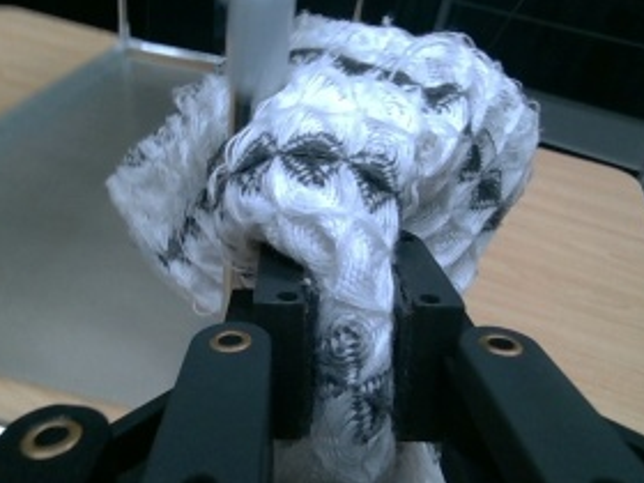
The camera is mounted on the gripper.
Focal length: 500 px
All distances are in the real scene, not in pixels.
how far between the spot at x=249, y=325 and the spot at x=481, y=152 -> 7.6 centimeters.
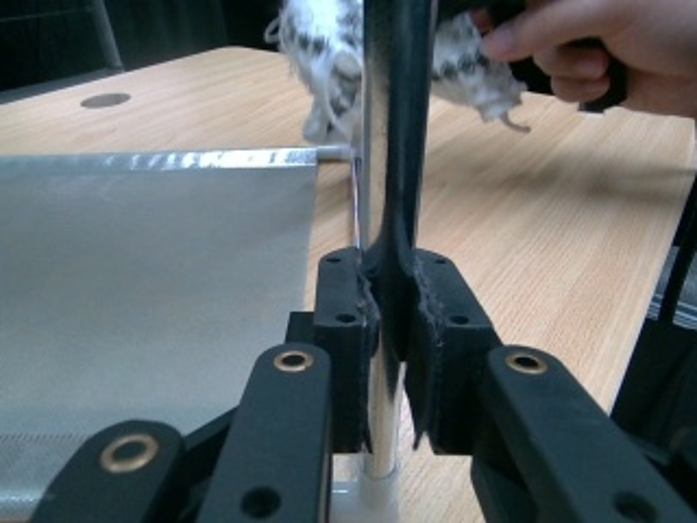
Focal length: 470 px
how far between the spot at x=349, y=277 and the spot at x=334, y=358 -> 2.0 centimeters.
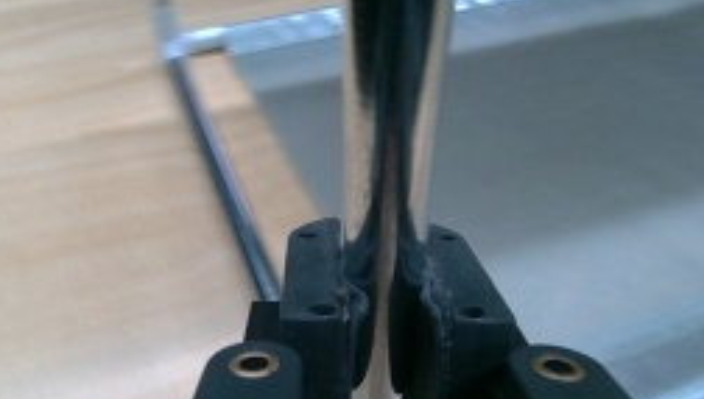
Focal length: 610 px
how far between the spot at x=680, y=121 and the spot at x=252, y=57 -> 20.5 centimeters.
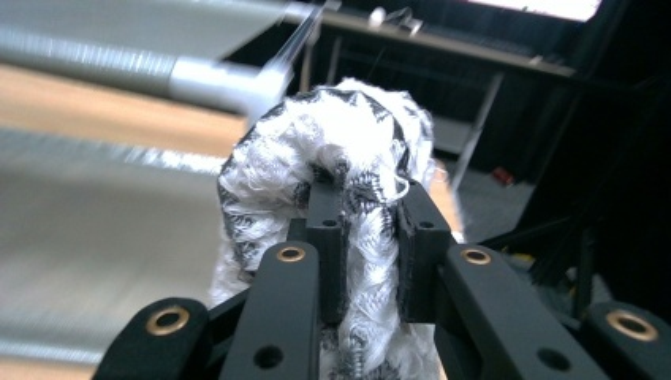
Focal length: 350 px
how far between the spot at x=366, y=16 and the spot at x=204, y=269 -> 136.1 centimeters.
